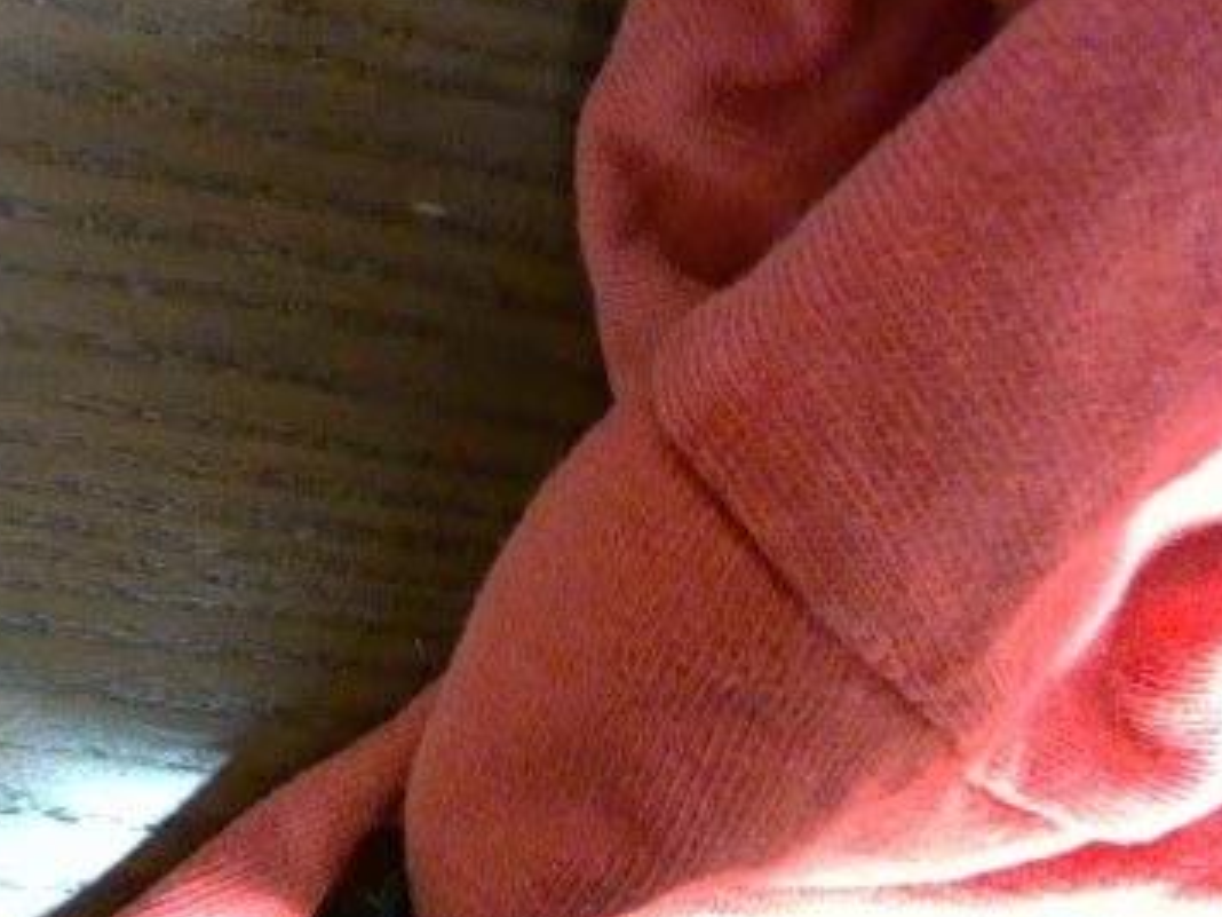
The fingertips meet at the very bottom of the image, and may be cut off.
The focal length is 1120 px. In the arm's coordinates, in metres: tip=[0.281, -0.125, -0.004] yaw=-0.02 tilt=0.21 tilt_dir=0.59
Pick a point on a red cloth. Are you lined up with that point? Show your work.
Red cloth: pixel (976, 709)
Spot straight below the gripper: (421, 824)
Gap right in the image: about 0.040 m
Gap up in the image: about 0.021 m
Image right, in the arm's axes = (cos(yaw), sin(yaw)) = (cos(-0.02), sin(-0.02)) = (1.000, -0.020)
Image up, in the arm's axes = (-sin(yaw), cos(yaw)) = (0.020, 1.000)
Move = gap right * image right + gap up * image up = 0.040 * (1.000, -0.020) + 0.021 * (0.020, 1.000) = (0.040, 0.020) m
New position = tip + move = (0.281, -0.125) + (0.040, 0.020) = (0.321, -0.105) m
Distance to move = sqrt(0.040^2 + 0.020^2) = 0.045 m
Lined up (within 0.02 m)? 0.045 >= 0.02, so no
